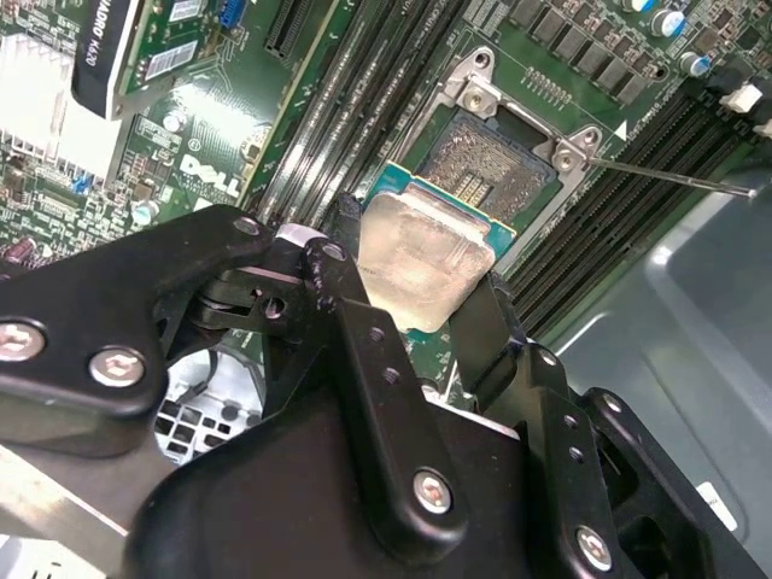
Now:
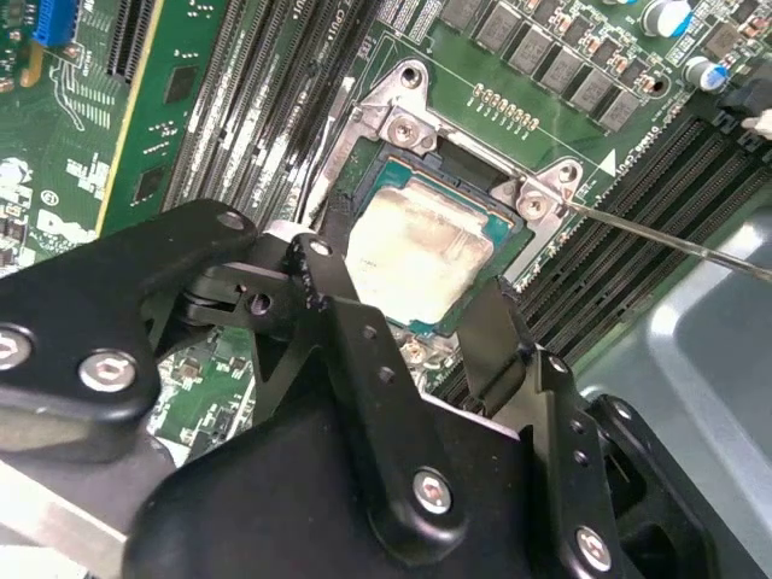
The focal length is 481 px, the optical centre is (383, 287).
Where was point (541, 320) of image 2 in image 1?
[563, 256]
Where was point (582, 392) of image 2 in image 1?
[592, 319]
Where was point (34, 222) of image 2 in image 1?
[178, 164]
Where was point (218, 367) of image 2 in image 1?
hidden
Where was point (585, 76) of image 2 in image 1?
[608, 63]
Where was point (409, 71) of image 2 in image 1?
[480, 56]
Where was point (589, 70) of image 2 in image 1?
[611, 59]
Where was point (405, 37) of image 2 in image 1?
[480, 31]
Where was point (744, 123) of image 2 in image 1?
[721, 100]
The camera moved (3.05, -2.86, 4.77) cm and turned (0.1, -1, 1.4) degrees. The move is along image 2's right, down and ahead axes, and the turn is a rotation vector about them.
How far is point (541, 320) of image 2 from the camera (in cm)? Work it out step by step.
Same point in image 1: (563, 256)
Lens distortion: small
Corrected for the turn = (563, 256) rotated by (-0.1, 1, -1.4) degrees = (572, 252)
Parallax in y = 252 - 320 = -68 px
Pixels from centre = 252 - 287 = -35 px
Depth = (focal length * move down - pixels from centre * move ahead) / parallax = (481 * (-2.86) - (-35) * 4.77) / (-68) = (-1375.66 - (-166.95)) / (-68) = -1208.71 / (-68) = 17.8 cm
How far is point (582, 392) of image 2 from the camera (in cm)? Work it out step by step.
Same point in image 1: (592, 319)
Lens distortion: small
Corrected for the turn = (592, 319) rotated by (-0.1, 1, -1.4) degrees = (603, 315)
Parallax in y = 315 - 392 = -77 px
Pixels from centre = 315 - 287 = 28 px
Depth = (focal length * move down - pixels from centre * move ahead) / parallax = (481 * (-2.86) - 28 * 4.77) / (-77) = (-1375.66 - 133.56) / (-77) = -1509.22 / (-77) = 19.6 cm
